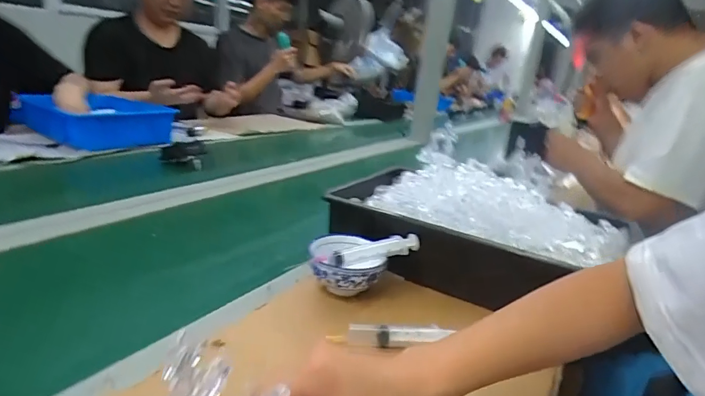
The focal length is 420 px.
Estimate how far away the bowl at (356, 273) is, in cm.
52.9
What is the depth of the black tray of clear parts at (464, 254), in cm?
61.6
